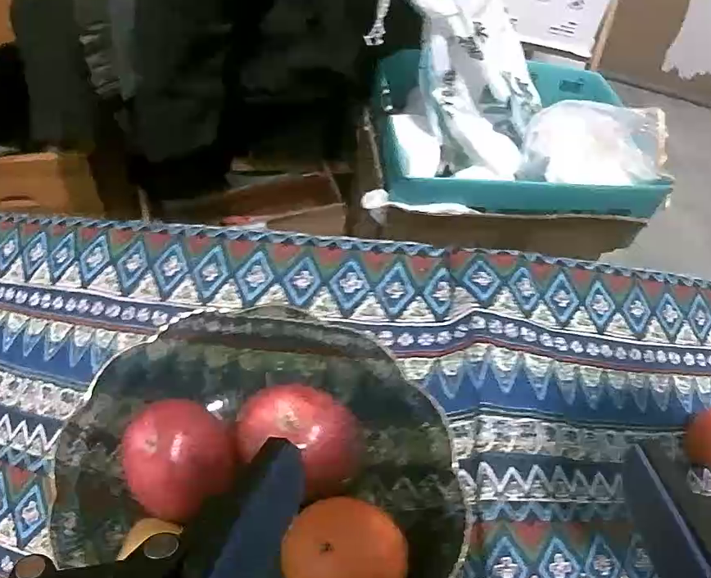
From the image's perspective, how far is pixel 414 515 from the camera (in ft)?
0.892

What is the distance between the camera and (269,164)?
2.727 ft

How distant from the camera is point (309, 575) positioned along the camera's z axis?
0.716ft

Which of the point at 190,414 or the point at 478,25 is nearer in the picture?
the point at 190,414

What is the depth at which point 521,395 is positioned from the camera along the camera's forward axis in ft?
1.019

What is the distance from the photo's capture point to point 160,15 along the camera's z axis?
421 mm

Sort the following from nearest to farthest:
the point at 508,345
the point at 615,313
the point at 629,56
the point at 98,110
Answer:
1. the point at 508,345
2. the point at 615,313
3. the point at 98,110
4. the point at 629,56

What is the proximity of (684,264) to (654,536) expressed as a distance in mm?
1100

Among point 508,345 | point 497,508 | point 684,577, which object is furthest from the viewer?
point 508,345

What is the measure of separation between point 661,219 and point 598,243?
24.27 inches

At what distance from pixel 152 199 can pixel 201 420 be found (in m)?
0.684

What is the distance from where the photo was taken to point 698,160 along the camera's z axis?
1231 millimetres

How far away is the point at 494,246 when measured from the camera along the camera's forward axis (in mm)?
569

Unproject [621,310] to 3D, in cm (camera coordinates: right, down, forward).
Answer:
(21.6, 1.7, 37.0)

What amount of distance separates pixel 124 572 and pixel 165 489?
197 millimetres

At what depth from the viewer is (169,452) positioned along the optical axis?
25.1 centimetres

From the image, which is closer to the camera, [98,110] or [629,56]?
[98,110]

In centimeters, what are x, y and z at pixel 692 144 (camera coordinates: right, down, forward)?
(104.5, -48.3, 129.0)

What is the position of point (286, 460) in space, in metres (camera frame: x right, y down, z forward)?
(-0.016, 0.037, 0.107)

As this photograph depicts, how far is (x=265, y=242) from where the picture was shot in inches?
15.45

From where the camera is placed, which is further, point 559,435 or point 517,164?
point 517,164

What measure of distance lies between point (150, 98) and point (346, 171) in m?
0.361

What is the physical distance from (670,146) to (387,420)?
1419mm
